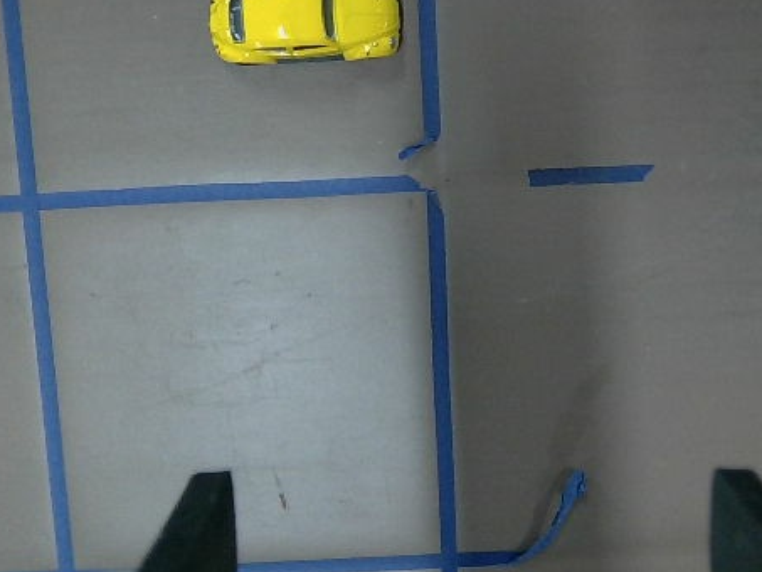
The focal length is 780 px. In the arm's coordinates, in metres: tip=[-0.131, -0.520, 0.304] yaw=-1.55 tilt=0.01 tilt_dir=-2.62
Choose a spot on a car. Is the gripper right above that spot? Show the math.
Car: pixel (347, 17)
Going straight down, the gripper lands at: (435, 235)
Offset right in the image ≈ -0.048 m
Offset up in the image ≈ 0.126 m
Image right, in the arm's axes = (cos(yaw), sin(yaw)) = (cos(-1.55), sin(-1.55)) = (0.021, -1.000)
Image up, in the arm's axes = (-sin(yaw), cos(yaw)) = (1.000, 0.021)
Move = offset right · image right + offset up · image up = -0.048 · (0.021, -1.000) + 0.126 · (1.000, 0.021) = (0.125, 0.051) m
Goal = tip + move = (-0.131, -0.520) + (0.125, 0.051) = (-0.006, -0.469) m
Length of the move = √(0.125² + 0.051²) = 0.135 m
Lined up (within 0.02 m)? 0.135 ≥ 0.02, so no
